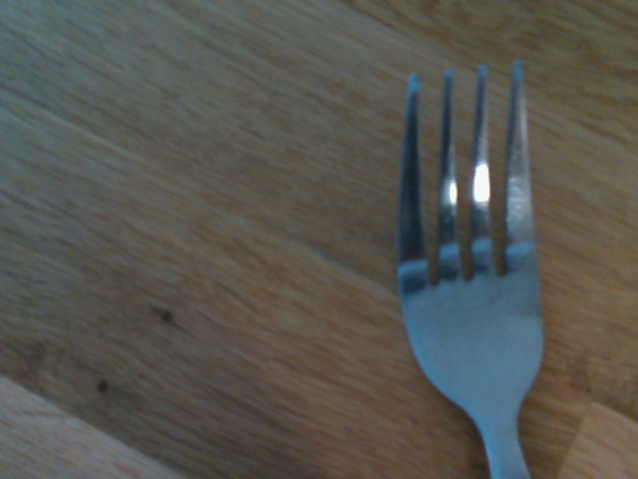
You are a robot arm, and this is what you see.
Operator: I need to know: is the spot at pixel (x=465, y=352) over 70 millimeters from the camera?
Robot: Yes.
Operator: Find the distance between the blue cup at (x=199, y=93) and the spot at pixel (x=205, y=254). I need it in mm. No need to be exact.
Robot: No blue cup in this image.
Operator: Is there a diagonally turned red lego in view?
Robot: No.
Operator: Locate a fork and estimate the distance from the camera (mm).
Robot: (x=471, y=323), 164 millimeters
